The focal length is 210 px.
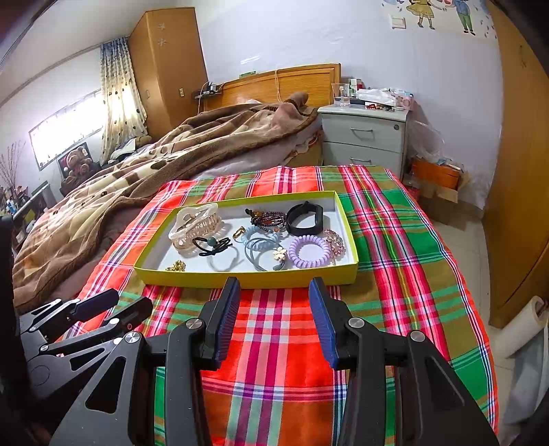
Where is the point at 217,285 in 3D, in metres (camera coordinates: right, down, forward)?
(-0.063, 0.063, 0.232)

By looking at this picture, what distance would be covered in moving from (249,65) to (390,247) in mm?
1890

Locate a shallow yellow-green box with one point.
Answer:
(247,278)

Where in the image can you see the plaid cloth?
[275,343]

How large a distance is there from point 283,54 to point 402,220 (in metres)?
1.61

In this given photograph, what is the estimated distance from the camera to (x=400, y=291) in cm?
19.5

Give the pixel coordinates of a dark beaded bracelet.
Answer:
(268, 218)

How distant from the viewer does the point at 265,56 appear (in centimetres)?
127.8

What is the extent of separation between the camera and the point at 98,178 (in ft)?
3.46

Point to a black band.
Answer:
(305, 218)

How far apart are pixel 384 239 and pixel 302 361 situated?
0.19 m

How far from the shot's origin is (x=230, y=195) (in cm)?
40.4

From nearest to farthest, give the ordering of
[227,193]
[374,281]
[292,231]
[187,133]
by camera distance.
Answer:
[374,281] → [292,231] → [227,193] → [187,133]

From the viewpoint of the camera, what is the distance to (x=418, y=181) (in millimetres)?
897

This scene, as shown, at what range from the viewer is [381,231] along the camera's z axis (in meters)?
0.27

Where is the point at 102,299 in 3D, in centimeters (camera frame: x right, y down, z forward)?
(-16.2, 6.6, 14.4)

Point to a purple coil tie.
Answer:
(309, 252)

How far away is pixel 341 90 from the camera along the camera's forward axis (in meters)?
0.79

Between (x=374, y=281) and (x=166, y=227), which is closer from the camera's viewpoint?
(x=374, y=281)

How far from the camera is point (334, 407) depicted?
0.12 m

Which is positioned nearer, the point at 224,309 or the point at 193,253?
the point at 224,309

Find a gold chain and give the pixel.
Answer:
(176, 266)

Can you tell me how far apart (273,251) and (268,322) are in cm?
9.9
